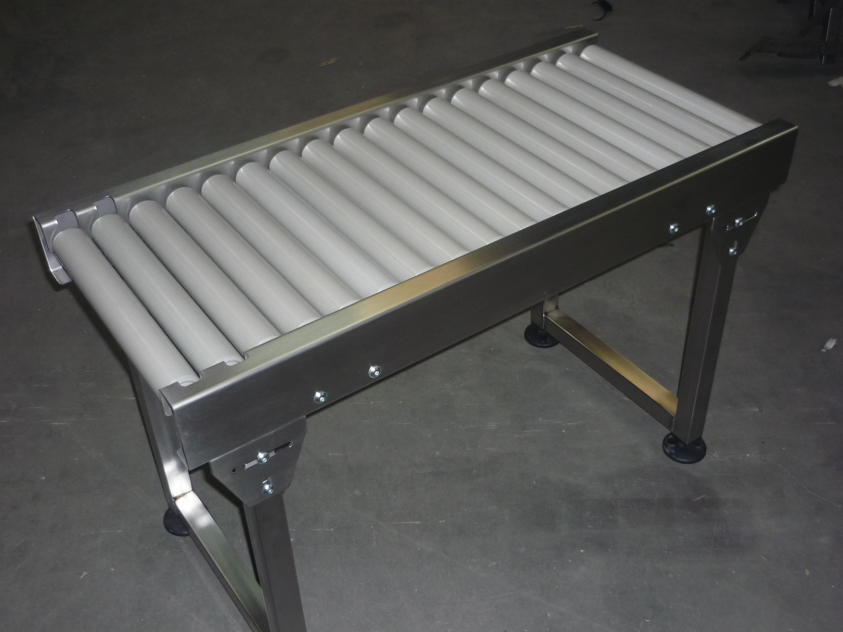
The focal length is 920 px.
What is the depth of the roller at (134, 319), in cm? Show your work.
Edges: (61, 232), (181, 384)
Actual size ≈ 24.0 cm
Apparent size = sqrt((181 - 61)^2 + (384 - 232)^2) = 194 px
Distance from the camera = focal length * actual size / apparent size = 920 * 24.0 / 194 = 113.8 cm
